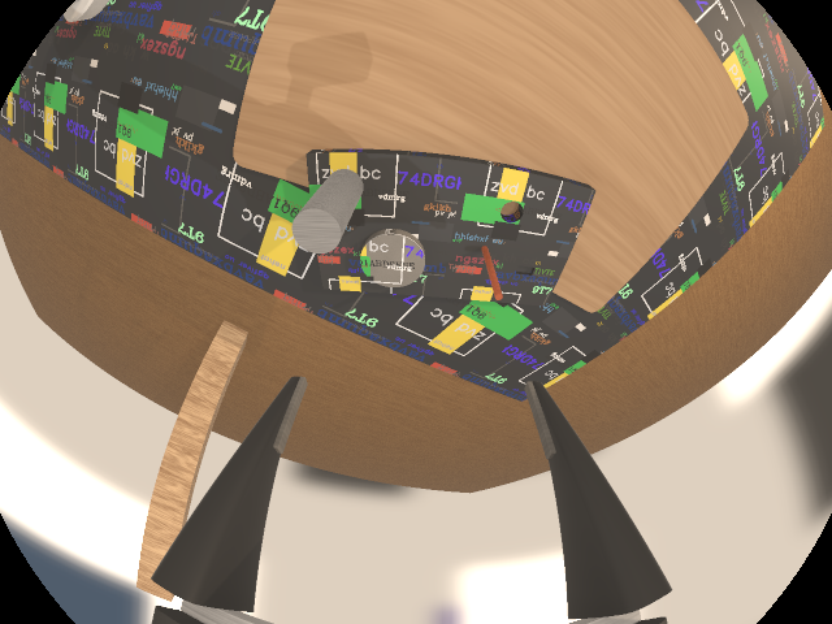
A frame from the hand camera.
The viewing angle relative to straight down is 45 degrees.
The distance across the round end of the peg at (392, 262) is 4.7 cm.
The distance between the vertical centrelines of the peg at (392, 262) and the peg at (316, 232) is 6.3 cm.
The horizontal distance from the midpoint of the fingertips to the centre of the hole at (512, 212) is 6.4 cm.
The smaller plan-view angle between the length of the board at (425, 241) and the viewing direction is 86 degrees.
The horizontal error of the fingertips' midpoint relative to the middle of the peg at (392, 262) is 3.3 cm.
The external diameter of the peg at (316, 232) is 2.5 cm.
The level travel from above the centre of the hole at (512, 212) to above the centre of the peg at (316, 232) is 11.2 cm.
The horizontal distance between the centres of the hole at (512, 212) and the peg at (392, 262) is 9.1 cm.
